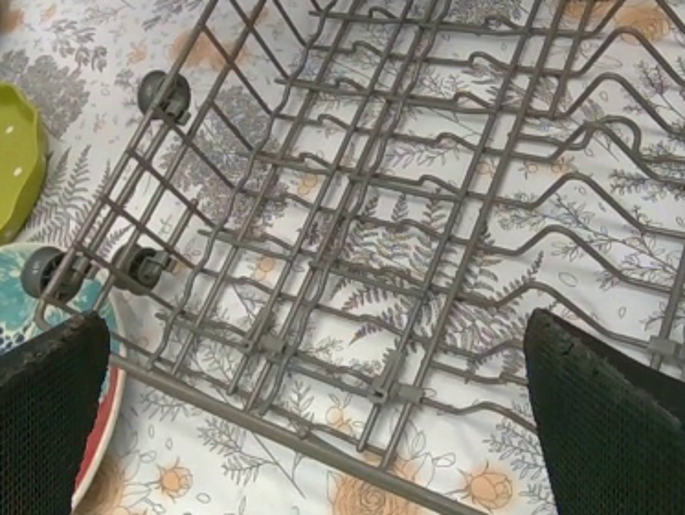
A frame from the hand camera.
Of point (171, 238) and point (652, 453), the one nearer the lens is point (652, 453).
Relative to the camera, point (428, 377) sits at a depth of 36.9 centimeters.
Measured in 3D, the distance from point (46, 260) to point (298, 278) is 13.9 centimeters.
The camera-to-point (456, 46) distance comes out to 45.0 centimeters.
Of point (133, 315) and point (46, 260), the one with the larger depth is point (133, 315).
